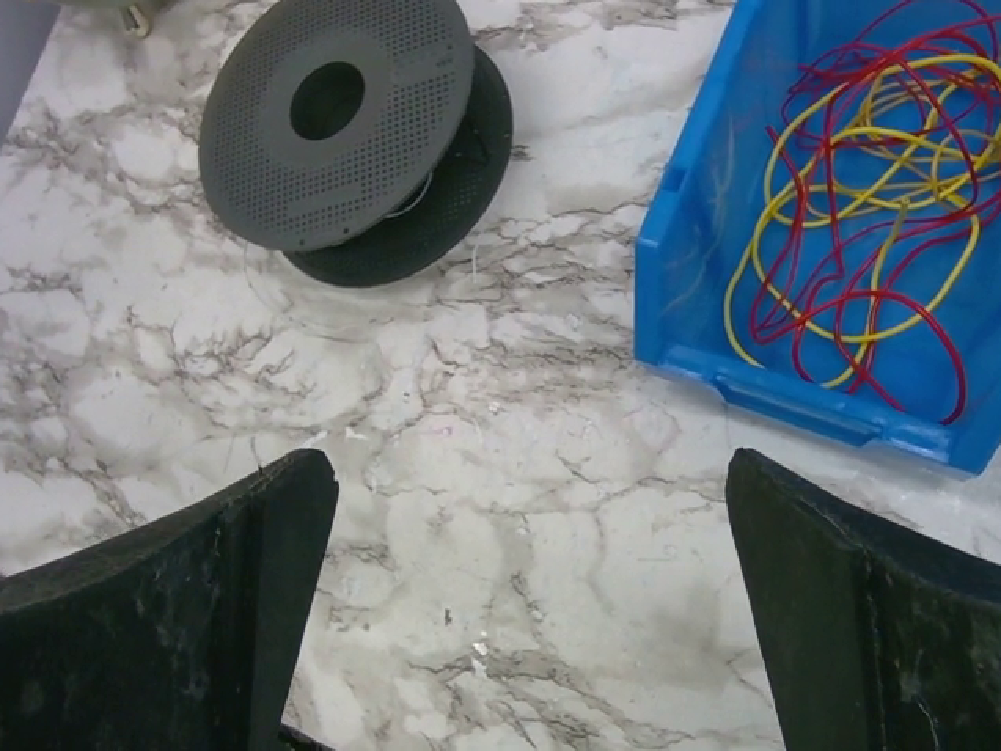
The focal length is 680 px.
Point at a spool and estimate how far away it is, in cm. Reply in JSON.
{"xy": [359, 113], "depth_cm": 40.7}
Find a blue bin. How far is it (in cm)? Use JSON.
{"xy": [682, 255], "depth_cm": 30.1}
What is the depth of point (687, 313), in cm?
33.2
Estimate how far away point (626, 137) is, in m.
0.419
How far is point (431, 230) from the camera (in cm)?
44.5
